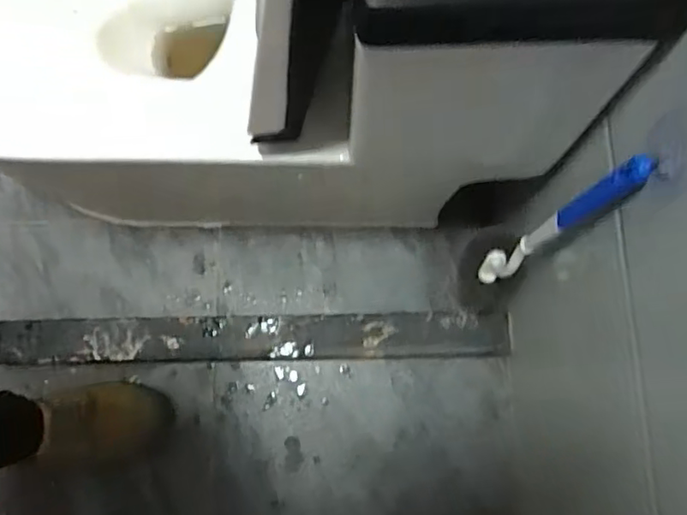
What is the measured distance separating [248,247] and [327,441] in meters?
0.296

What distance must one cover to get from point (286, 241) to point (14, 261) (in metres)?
0.404

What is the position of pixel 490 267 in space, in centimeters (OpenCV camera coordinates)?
(17.3, 1.2, 68.6)

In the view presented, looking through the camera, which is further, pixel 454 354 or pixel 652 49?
pixel 454 354

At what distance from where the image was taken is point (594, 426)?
77.5cm

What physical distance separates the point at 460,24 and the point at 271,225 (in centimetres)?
54.1

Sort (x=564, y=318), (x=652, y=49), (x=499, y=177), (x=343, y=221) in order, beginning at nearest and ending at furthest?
1. (x=652, y=49)
2. (x=499, y=177)
3. (x=564, y=318)
4. (x=343, y=221)

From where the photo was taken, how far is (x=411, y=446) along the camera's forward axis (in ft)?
2.600

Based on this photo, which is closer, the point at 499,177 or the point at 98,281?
the point at 499,177

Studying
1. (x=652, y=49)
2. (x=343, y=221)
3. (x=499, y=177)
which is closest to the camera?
(x=652, y=49)

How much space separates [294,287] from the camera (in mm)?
843

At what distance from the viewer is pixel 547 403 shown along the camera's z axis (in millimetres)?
784

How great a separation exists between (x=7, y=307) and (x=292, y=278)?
0.409m

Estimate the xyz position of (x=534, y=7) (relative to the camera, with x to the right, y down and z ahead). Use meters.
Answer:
(0.109, -0.143, 0.333)

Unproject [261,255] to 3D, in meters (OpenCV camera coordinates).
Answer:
(-0.119, -0.003, 0.850)

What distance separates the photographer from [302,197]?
2.720 feet

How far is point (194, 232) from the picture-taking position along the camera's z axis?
2.814 feet

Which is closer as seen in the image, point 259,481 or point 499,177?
point 499,177

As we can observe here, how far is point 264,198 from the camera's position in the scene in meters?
0.833

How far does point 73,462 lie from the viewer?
807mm

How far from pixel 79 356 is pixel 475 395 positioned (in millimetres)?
545

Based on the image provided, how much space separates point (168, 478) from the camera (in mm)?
812

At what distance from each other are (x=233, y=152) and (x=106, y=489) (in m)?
0.545
